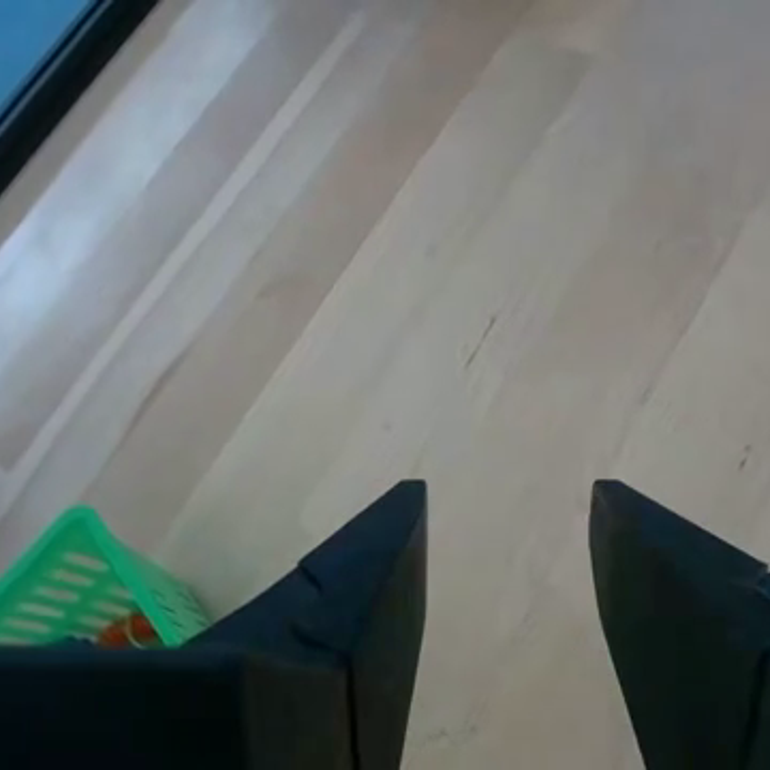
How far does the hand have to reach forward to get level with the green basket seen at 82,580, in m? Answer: 0.100 m
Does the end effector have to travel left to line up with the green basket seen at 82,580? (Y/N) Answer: Y
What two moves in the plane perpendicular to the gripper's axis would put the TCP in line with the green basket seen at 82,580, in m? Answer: 0.133 m to the left / 0.084 m down
